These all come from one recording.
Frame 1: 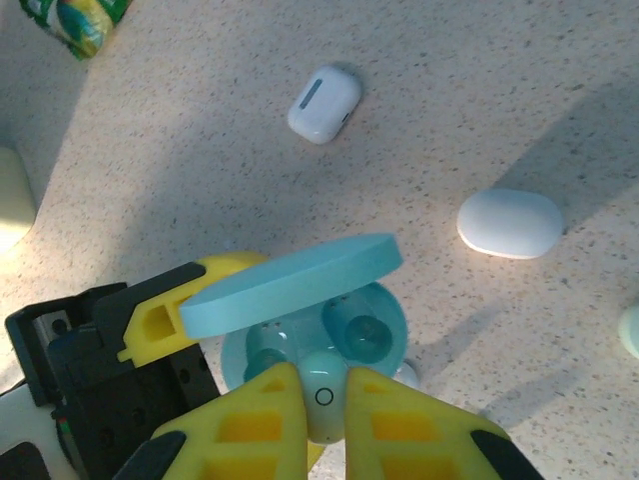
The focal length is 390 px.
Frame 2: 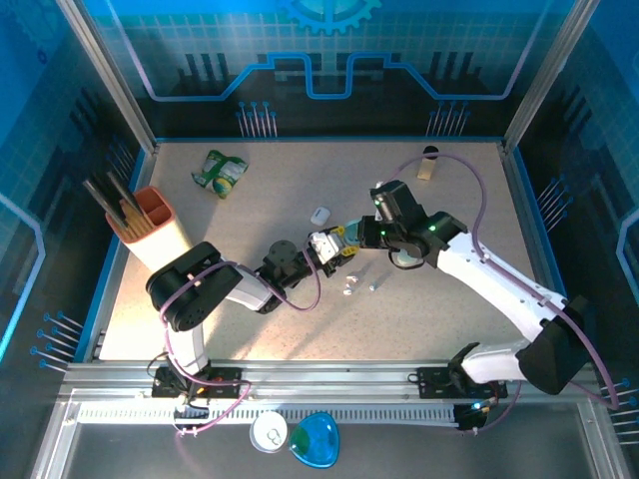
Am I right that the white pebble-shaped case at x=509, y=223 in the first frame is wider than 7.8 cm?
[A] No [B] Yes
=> [A]
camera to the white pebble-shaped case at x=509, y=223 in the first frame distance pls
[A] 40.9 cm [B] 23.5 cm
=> [B]
